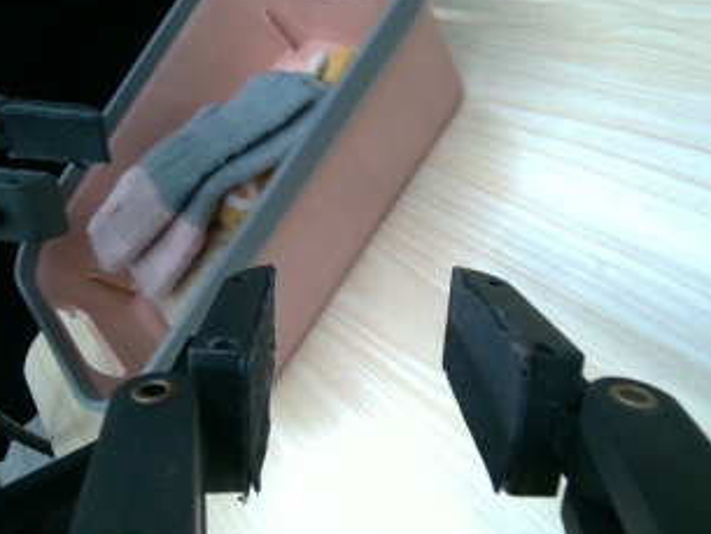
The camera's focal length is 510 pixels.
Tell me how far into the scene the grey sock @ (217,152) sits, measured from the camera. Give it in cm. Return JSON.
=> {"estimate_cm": 26.2}
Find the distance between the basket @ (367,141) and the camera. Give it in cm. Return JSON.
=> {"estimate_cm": 24.8}
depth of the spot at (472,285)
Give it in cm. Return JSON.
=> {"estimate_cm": 9.6}
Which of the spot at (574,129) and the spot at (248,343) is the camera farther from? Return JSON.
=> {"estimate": "spot at (574,129)"}
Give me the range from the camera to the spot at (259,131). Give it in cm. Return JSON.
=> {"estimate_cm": 26.3}
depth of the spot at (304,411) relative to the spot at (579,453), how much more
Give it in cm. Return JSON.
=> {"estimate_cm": 20.1}
